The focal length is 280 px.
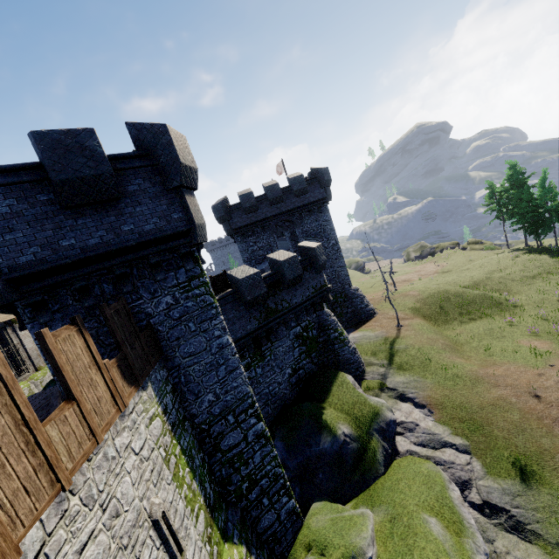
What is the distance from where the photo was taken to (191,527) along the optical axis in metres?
6.94

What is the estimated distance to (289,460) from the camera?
14977mm

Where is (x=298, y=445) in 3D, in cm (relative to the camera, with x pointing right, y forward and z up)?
(100, 1485, -884)

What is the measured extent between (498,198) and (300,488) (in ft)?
176

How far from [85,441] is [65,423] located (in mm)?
508

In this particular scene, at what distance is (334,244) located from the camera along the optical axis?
28.6 m

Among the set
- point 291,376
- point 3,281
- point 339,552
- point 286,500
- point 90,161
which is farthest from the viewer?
point 291,376

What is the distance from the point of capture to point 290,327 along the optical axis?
18125 millimetres

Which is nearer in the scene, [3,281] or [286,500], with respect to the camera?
[3,281]

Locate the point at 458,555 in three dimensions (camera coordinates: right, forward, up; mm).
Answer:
(5417, 8477, -8357)

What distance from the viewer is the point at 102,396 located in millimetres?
5465

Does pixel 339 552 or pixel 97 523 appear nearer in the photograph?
pixel 97 523

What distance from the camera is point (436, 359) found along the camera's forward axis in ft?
62.4

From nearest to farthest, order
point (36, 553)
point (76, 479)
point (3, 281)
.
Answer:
point (36, 553) → point (76, 479) → point (3, 281)

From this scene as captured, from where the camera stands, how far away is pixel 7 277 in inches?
256

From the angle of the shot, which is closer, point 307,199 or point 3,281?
point 3,281

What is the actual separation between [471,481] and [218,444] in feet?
36.0

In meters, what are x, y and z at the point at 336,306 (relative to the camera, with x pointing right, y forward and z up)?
(5.89, 28.80, -2.74)

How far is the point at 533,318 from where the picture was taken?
21.2 meters

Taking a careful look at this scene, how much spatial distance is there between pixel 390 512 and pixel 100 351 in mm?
11715

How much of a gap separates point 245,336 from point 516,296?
2811cm

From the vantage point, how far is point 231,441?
10.0 m

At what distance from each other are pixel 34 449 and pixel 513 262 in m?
44.8
